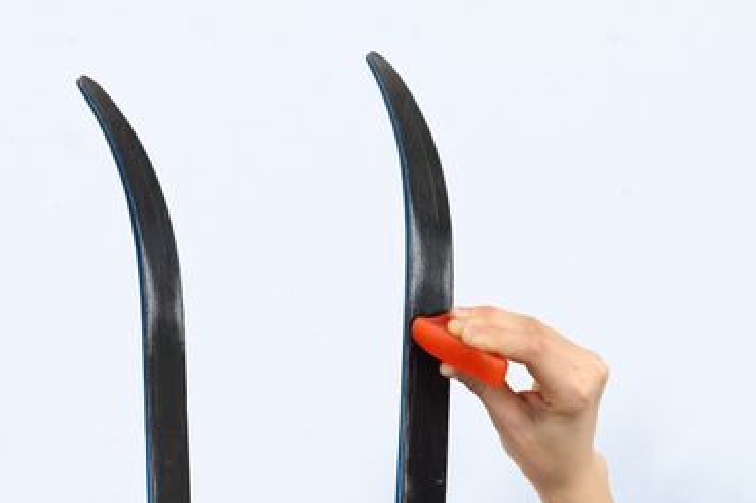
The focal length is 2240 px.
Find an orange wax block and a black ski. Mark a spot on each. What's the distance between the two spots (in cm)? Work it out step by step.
Orange wax block: pixel (459, 352), depth ≈ 220.8 cm
Black ski: pixel (418, 362), depth ≈ 234.8 cm
Gap in the image plane ≈ 2.4 cm
Depth gap = 234.8 − 220.8 = 14.0 cm
Total distance = √(gap in the image plane² + depth gap²) = √(2.4² + 14.0²) = 14.2 cm
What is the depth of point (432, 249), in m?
2.370
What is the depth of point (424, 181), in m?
2.413
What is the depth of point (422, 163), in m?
2.421
